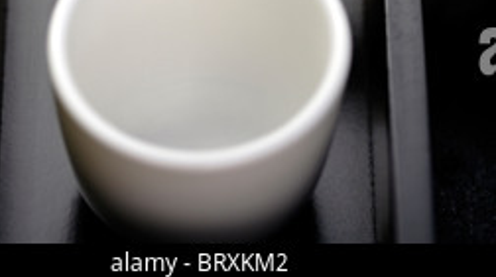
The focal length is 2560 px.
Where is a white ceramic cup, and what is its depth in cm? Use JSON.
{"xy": [197, 81], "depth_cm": 68.5}
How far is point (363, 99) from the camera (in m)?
0.696
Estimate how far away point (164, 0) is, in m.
0.670
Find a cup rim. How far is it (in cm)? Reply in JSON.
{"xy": [215, 154], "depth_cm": 60.8}
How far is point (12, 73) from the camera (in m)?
0.696
